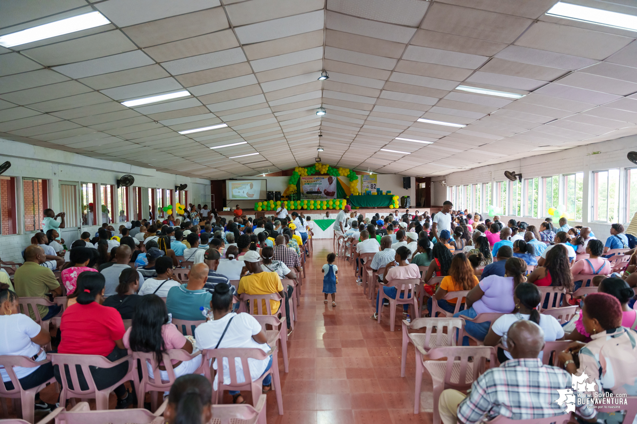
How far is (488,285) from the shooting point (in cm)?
310

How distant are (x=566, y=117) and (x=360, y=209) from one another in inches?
466

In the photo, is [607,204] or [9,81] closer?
[9,81]

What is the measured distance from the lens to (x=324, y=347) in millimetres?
4141

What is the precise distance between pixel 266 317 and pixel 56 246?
582 centimetres

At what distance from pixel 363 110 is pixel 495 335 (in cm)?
660

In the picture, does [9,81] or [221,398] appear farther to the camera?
[9,81]

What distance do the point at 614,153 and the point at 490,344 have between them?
27.5 ft

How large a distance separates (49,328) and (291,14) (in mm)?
3987

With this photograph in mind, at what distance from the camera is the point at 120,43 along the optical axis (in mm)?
3758

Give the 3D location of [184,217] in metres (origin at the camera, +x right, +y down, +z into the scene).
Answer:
(-5.50, 0.21, 14.84)

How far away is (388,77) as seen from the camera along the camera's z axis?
231 inches

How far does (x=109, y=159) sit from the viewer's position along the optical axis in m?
10.7

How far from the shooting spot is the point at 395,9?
12.3 ft

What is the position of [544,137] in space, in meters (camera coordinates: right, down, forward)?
(5.26, -1.75, 8.43)

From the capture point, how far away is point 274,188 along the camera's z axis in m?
22.0

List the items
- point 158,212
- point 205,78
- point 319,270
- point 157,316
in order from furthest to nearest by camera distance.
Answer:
point 158,212 > point 319,270 > point 205,78 > point 157,316

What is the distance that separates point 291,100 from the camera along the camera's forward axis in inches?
302

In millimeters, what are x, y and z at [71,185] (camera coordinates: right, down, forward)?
(-6638, -720, 9719)

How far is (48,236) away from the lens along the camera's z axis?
661cm

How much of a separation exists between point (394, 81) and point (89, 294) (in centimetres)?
531

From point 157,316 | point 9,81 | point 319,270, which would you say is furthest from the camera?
point 319,270

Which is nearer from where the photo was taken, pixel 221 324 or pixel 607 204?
pixel 221 324
